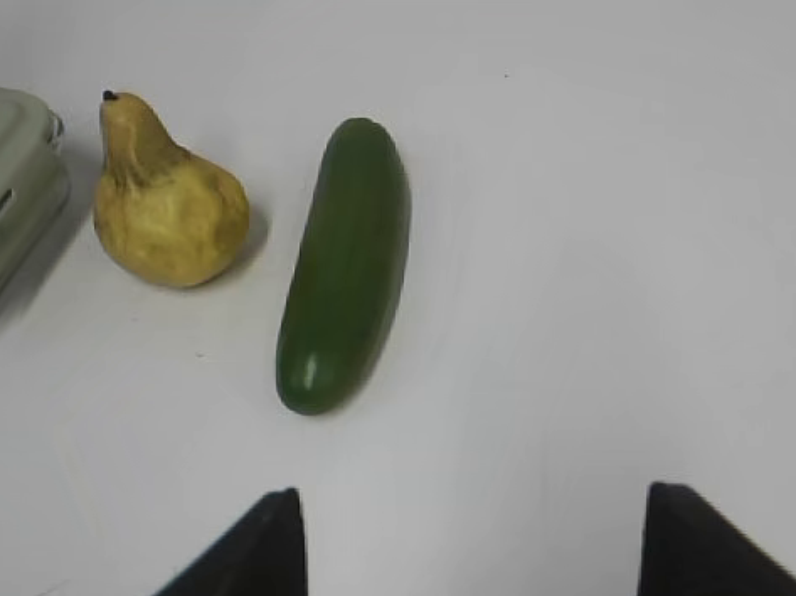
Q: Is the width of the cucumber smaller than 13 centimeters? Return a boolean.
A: True
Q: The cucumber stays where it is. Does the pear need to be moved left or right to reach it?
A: Right.
